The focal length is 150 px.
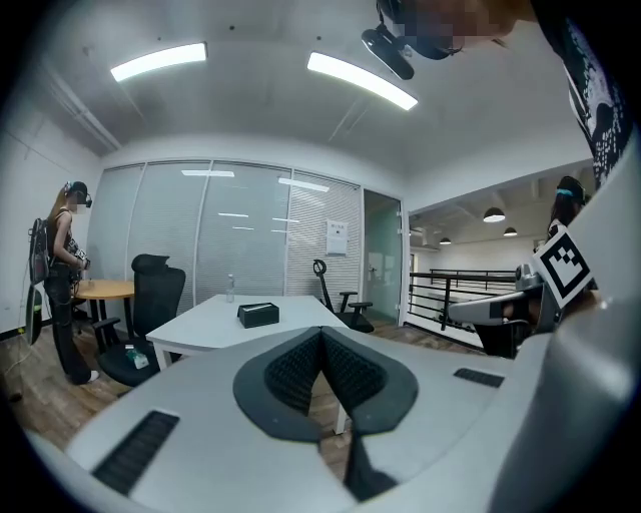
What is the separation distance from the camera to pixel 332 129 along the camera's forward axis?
7.021 feet

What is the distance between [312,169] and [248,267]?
1.589m

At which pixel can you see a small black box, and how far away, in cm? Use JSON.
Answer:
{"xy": [259, 313], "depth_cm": 75.2}

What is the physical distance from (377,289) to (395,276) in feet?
1.316

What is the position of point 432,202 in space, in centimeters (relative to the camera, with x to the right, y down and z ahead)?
(194.4, -89.4, 214.6)

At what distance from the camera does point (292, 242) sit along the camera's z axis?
1.871 meters

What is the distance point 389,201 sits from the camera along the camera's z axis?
2.581 m

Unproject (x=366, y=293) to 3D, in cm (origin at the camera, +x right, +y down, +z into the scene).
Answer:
(83.1, 65.5, 250.9)

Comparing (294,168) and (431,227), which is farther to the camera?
(431,227)

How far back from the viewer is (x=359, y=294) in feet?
6.932

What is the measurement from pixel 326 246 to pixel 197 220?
64.85 inches

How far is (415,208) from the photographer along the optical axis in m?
2.469

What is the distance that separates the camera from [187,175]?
1458 millimetres

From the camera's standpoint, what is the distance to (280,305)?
119.5 centimetres

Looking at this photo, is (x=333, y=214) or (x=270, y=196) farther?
(x=333, y=214)

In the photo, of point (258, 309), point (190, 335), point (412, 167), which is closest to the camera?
point (190, 335)

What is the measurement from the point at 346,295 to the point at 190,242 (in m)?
2.021

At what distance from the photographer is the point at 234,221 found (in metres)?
1.657
